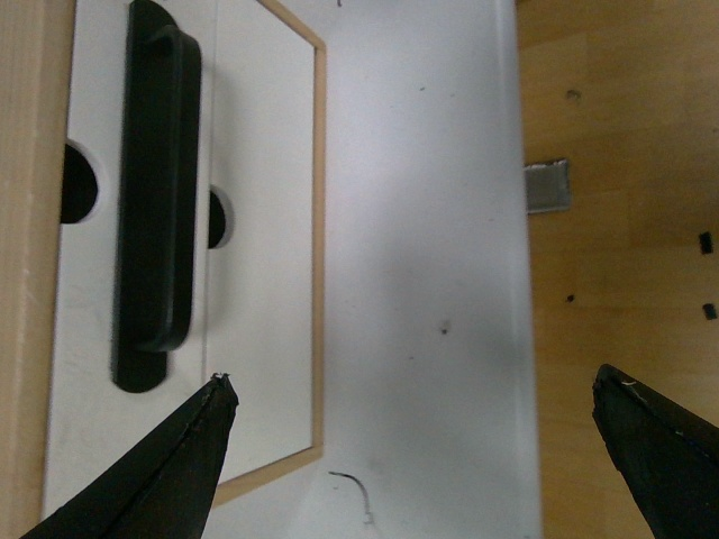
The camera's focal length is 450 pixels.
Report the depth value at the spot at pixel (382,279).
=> 34.7 centimeters
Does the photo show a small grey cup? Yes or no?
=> no
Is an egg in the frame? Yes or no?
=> no
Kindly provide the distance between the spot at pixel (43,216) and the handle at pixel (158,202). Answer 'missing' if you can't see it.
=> 4.8 centimeters
